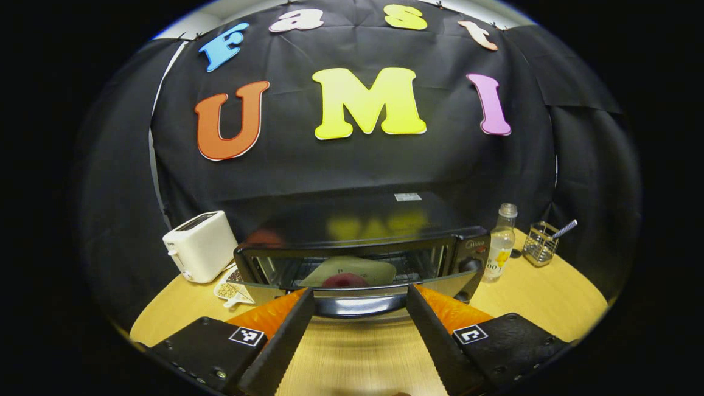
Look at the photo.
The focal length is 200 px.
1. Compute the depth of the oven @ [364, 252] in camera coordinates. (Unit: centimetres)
Somewhere near 19.9 cm.
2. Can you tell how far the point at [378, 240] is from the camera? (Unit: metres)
Looks like 0.203 m.
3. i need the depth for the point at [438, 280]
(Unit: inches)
About 5.7 in.
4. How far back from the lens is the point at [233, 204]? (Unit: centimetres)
The point at [233, 204] sits about 55.4 cm away.
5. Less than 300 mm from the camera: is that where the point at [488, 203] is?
no
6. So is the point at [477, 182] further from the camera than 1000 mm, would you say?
no
